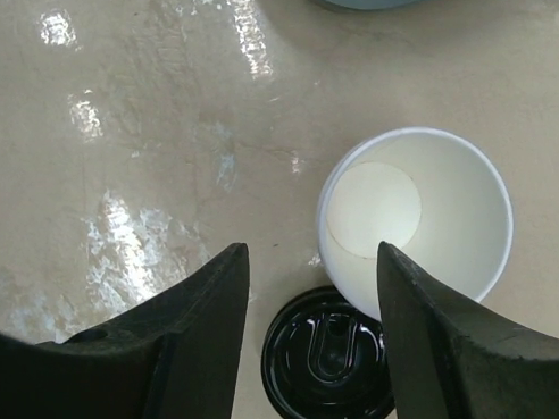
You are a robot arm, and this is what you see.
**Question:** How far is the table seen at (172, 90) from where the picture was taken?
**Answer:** Somewhere near 28.7 centimetres.

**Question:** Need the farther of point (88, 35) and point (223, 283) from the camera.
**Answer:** Point (88, 35) lies farther out.

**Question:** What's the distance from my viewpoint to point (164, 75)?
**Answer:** 28.6 centimetres from the camera.

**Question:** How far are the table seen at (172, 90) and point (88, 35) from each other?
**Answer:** That's roughly 6.0 centimetres.

